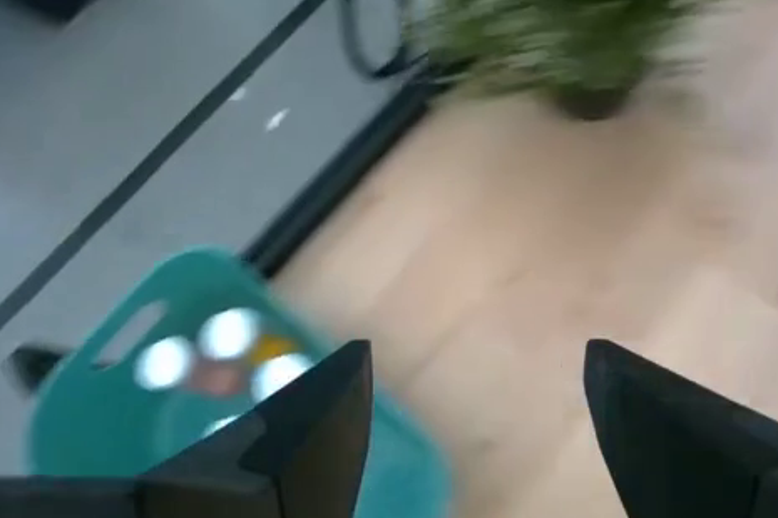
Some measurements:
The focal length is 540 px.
If I push the teal bin at (111, 426) from its left side, will it move toward the centre or away from the centre of the photo?
Answer: Toward the centre
Scanning the photo from its right edge to its left, does the centre come before or after the teal bin at (111, 426)?
Answer: Before
